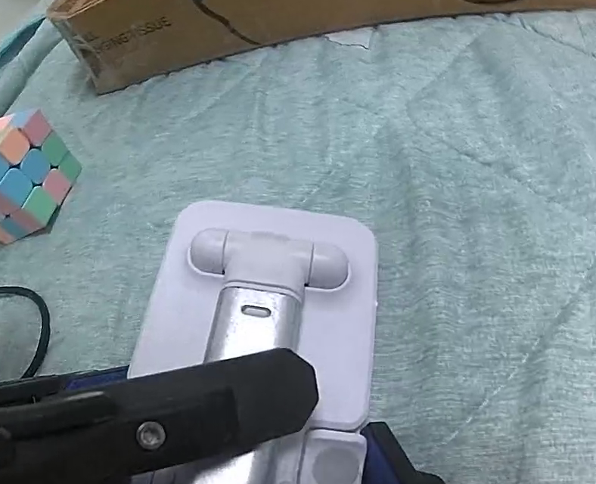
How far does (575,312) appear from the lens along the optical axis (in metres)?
0.125

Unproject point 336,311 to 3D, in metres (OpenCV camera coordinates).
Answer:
(0.011, 0.020, 0.133)

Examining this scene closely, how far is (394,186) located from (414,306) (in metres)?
0.055

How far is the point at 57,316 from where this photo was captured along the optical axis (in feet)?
0.668

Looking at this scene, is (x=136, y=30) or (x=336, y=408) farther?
(x=136, y=30)

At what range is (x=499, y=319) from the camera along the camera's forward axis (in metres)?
0.134

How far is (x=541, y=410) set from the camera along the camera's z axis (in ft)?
0.371

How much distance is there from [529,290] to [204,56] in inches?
9.44

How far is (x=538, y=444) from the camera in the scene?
0.108m

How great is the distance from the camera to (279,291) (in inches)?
5.08

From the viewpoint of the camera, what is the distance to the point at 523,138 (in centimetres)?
17.3

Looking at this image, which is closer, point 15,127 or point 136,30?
point 15,127

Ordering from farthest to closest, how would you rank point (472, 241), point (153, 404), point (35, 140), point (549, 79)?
point (35, 140), point (549, 79), point (472, 241), point (153, 404)

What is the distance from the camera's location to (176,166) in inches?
9.46

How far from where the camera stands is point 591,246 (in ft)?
0.444

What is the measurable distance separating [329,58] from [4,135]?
184 millimetres

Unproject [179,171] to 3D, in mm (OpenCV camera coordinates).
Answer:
(-61, -38, 237)

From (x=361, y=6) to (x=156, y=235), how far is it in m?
0.169

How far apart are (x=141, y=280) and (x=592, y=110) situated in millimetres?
216

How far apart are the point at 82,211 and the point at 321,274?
173 millimetres

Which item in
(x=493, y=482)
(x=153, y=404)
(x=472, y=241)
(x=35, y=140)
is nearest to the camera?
(x=153, y=404)

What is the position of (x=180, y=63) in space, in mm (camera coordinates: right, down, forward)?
(-75, -122, 291)
